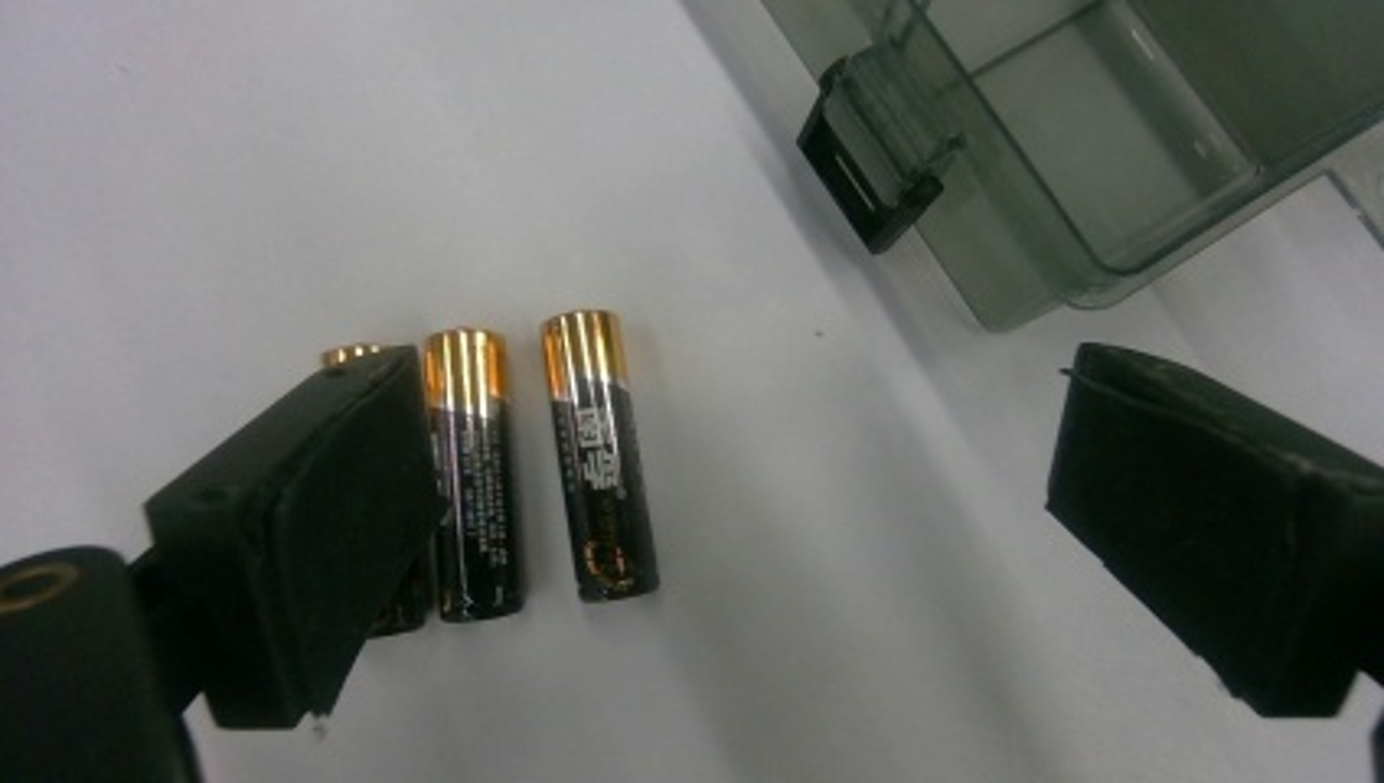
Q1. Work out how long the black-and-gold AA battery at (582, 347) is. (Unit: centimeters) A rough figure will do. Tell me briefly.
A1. Best guess, 5 cm.

